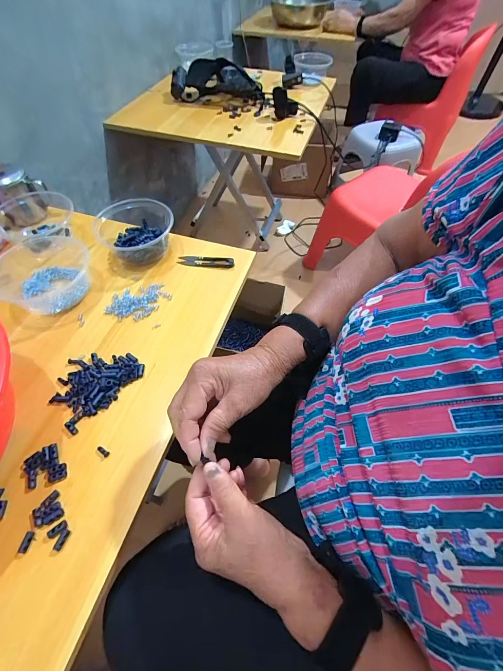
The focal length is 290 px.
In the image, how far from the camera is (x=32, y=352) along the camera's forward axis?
43.0 centimetres

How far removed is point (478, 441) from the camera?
16.1 centimetres

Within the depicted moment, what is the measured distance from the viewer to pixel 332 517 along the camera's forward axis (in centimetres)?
26.2

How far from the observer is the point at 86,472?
0.34 metres

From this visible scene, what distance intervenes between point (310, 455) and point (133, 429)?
0.22 meters

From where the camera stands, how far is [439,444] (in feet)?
0.57

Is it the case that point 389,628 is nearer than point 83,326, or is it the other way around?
point 389,628

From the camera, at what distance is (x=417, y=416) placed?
0.19 metres

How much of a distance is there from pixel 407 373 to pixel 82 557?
14.21 inches

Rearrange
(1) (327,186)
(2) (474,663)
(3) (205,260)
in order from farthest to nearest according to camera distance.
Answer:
(1) (327,186) → (3) (205,260) → (2) (474,663)

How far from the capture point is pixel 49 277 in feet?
1.65

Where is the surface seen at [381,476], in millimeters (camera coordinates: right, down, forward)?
(91, 98, 203)

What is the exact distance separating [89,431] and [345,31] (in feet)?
6.51

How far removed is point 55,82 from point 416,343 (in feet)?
3.42

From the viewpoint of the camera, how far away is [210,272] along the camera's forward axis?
523 millimetres

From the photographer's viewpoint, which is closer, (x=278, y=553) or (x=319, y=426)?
(x=278, y=553)

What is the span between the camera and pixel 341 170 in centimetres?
147.4

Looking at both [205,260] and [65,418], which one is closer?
[65,418]

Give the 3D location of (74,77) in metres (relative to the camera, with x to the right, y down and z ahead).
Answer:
(-0.459, -0.667, 0.756)

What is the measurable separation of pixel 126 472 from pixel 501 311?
1.260 ft

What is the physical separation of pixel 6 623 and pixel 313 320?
415mm

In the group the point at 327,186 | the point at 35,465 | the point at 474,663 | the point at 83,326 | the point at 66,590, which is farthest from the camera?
the point at 327,186

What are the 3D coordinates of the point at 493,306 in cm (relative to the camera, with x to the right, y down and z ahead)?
(13.7, -1.6, 16.6)
